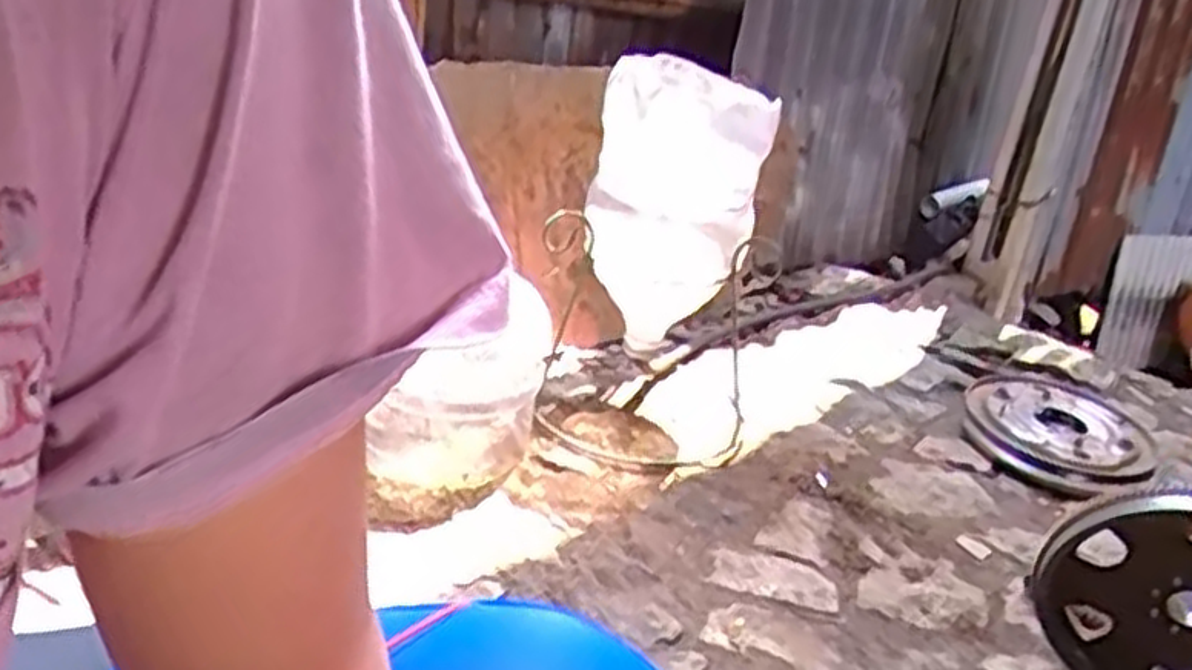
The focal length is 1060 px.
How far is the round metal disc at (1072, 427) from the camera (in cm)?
178.7
